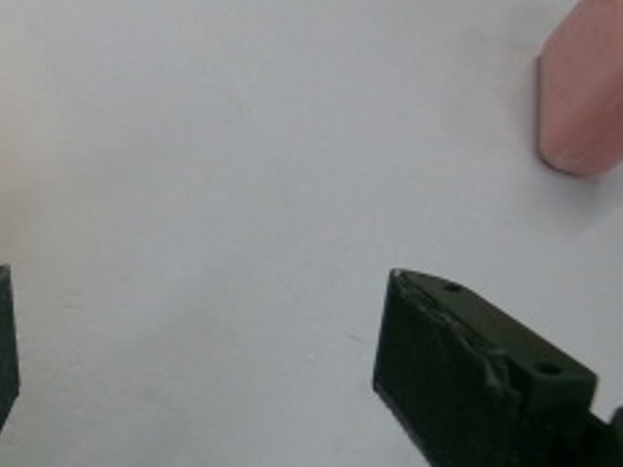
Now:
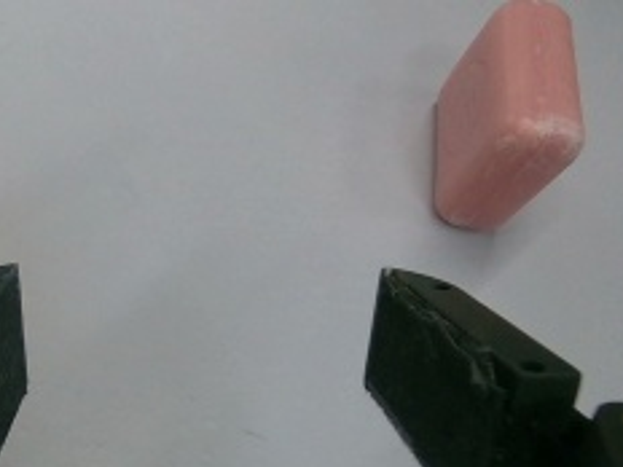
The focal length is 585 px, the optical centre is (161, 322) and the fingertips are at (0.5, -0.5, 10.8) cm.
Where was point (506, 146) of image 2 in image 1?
out of view
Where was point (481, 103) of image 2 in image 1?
[606, 35]
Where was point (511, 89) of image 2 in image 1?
out of view
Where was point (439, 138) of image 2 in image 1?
[544, 83]
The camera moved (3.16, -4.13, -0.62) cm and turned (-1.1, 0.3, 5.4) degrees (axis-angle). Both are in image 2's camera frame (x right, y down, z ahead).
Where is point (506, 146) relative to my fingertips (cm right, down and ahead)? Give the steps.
In image 1: out of view, so can't triangulate
Estimated depth ≈ 19.8 cm
Right of the camera = (x − centre x) × depth ÷ focal length = (506 − 161) × 19.8 ÷ 585 = 11.7 cm
Down from the camera = (y − centre y) × depth ÷ focal length = (146 − 322) × 19.8 ÷ 585 = -6.0 cm
Offset = (right, down, depth) − fingertips = (11.7, -6.0, 19.8) − (0.5, -0.5, 10.8) = (11.2, -5.5, 9.0) cm
Between the fingers? no
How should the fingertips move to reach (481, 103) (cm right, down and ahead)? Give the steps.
In image 1: (606, 35)
Lens distortion: small
Without the rotation = (606, 35) rotated by (1.1, -0.3, -5.4) degrees = (576, -19)
Disparity in y = -19 − 103 = -122 px
Pixels from centre = -19 − 322 = -341 px
Depth = (focal length × move down − pixels from centre × move ahead) ÷ disparity = (585 × (-4.13) − (-341) × (-0.62)) ÷ (-122) = (-2416.05 − 211.42) ÷ (-122) = -2627.47 ÷ (-122) = 21.5 cm
Right of the camera = (x − centre x) × depth ÷ focal length = (481 − 161) × 21.5 ÷ 585 = 11.8 cm
Down from the camera = (y − centre y) × depth ÷ focal length = (103 − 322) × 21.5 ÷ 585 = -8.0 cm
Offset = (right, down, depth) − fingertips = (11.8, -8.0, 21.5) − (0.5, -0.5, 10.8) = (11.3, -7.5, 10.7) cm
Between the fingers? no
